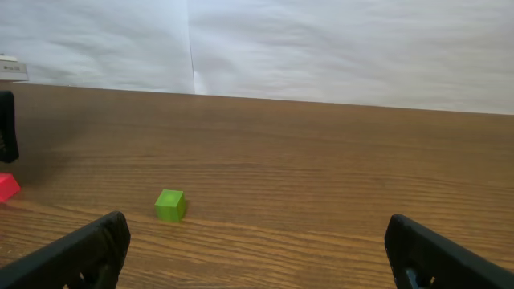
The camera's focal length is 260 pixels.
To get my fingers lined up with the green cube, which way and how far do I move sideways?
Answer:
Approximately 4.1 inches left.
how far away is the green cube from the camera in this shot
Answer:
Around 12.1 inches.
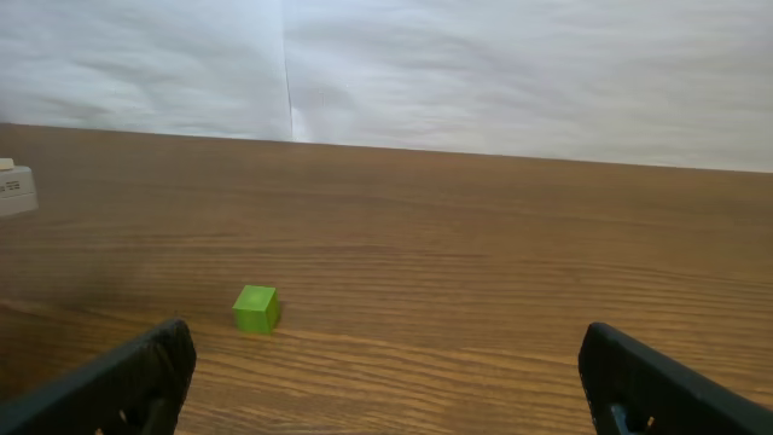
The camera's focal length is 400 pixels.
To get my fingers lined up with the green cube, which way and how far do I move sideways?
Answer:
Approximately 4.1 inches left.
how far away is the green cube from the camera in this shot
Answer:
Around 12.1 inches.
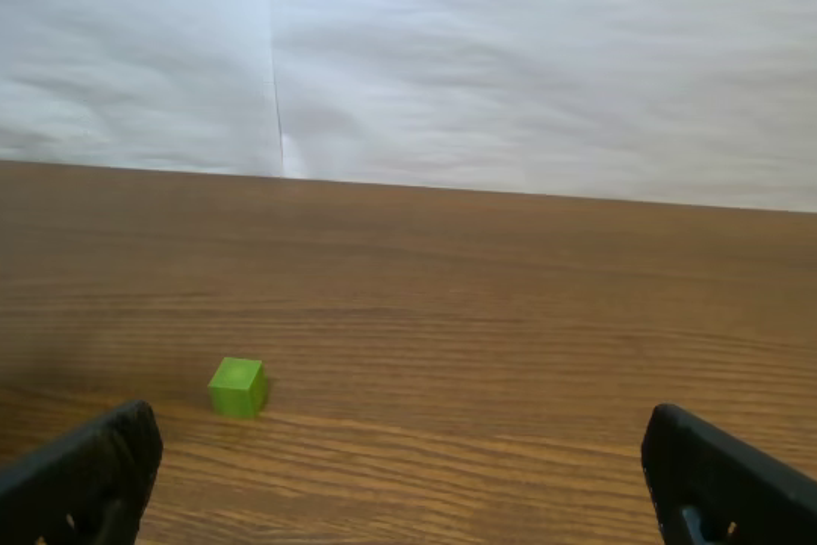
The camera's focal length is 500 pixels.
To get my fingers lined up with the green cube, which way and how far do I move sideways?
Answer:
Approximately 4.1 inches left.
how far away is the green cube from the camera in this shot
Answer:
Around 12.1 inches.
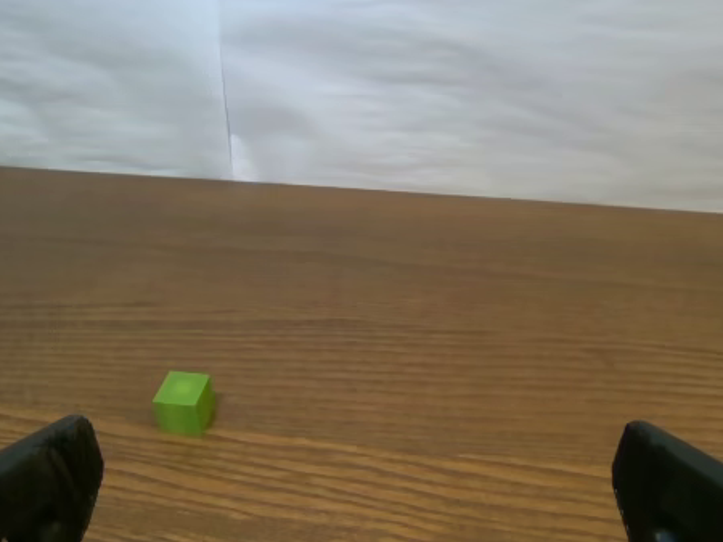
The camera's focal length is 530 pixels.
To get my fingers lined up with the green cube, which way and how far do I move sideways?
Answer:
Approximately 4.1 inches left.
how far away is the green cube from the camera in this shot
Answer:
Around 12.1 inches.
